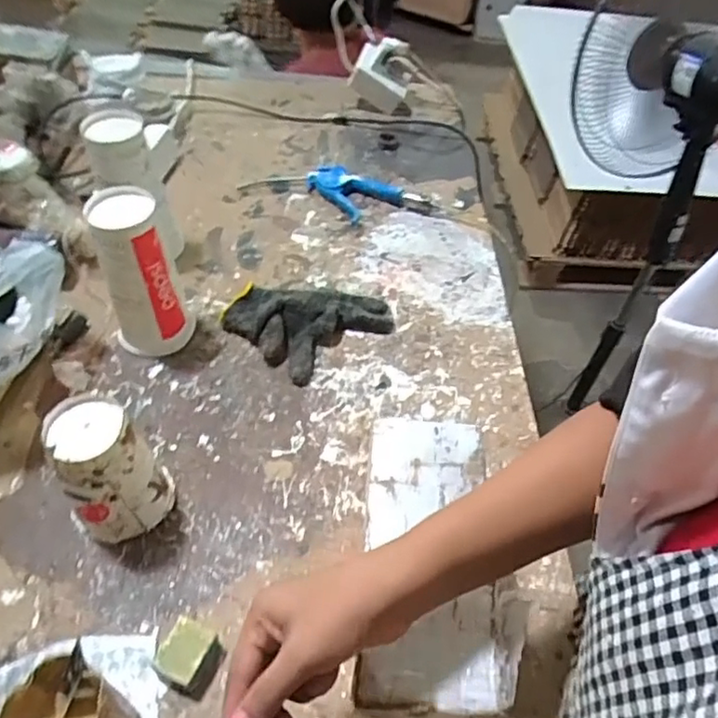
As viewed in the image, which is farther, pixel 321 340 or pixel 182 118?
pixel 182 118

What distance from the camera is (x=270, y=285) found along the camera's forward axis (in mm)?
779

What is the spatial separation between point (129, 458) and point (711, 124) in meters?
1.083

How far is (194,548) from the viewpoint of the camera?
22.13 inches

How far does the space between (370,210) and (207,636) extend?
59.0cm

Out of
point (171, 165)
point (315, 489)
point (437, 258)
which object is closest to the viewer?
point (315, 489)

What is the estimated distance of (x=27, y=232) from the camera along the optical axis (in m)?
0.788

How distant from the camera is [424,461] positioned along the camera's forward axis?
49.4cm

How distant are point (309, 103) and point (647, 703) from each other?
1031 mm

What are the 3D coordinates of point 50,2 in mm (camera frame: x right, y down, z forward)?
(-1143, -1326, 2406)

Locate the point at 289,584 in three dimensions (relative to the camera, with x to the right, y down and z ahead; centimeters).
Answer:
(-4.1, 13.6, 37.4)

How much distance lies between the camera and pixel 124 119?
0.711 meters

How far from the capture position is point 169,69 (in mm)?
1122

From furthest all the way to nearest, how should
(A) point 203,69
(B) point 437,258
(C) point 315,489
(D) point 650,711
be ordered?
1. (A) point 203,69
2. (B) point 437,258
3. (C) point 315,489
4. (D) point 650,711

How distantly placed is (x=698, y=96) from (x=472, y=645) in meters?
1.014

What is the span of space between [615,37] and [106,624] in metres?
1.144

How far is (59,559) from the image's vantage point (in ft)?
1.828

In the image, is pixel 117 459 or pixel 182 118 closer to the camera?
pixel 117 459

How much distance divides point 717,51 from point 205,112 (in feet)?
2.757

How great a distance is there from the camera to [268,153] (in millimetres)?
988

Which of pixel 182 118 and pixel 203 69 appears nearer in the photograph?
pixel 182 118

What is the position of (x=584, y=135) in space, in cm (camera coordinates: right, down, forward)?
(43.5, -43.1, 118.4)

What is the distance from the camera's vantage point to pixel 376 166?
960mm
